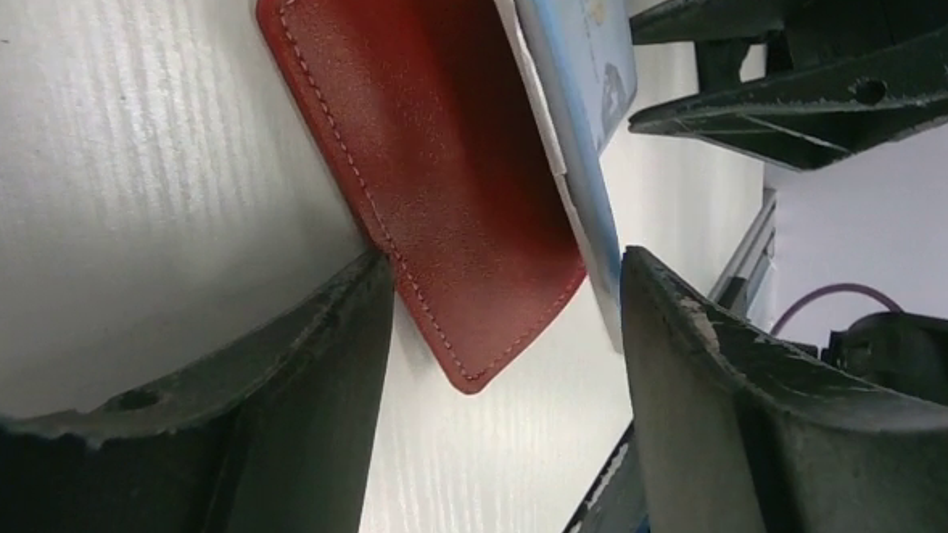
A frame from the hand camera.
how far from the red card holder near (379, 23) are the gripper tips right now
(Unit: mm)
Around 56mm
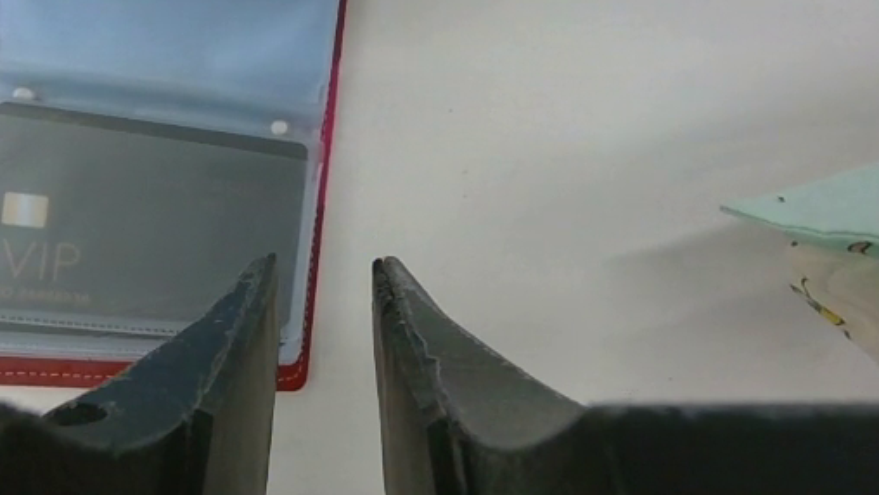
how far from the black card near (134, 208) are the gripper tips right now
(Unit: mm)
Around 76mm
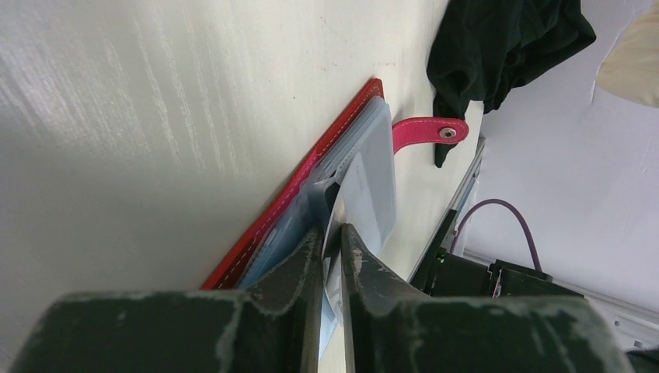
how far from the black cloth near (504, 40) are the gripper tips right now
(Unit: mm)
Around 237mm
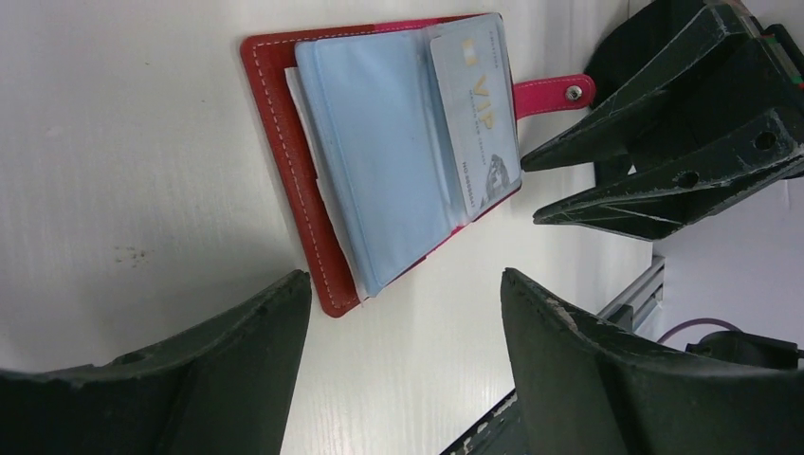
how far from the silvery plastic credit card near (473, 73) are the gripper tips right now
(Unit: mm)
Around 112mm
